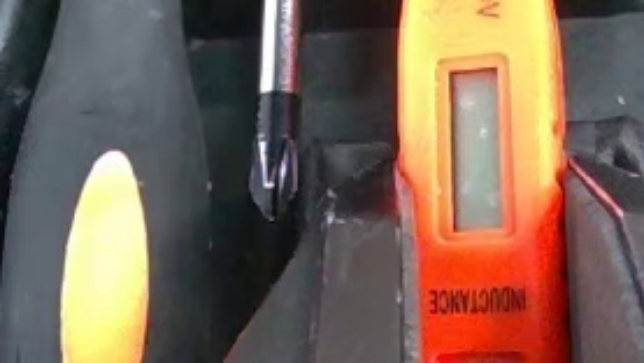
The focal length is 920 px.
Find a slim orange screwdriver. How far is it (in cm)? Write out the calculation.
Position in the image: (475, 140)
Opposite edges: (397, 108), (560, 100)
Span in the image = √((560 - 397)² + (108 - 100)²) = 163 px
Actual span ≈ 1.6 cm
Distance from the camera = focal length · actual span / span in the image = 920 · 1.6 / 163 = 9.0 cm
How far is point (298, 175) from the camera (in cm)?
10.7
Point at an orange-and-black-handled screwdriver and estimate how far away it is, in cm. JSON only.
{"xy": [98, 278], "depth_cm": 9.5}
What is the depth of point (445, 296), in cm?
8.8
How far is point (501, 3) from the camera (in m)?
0.093
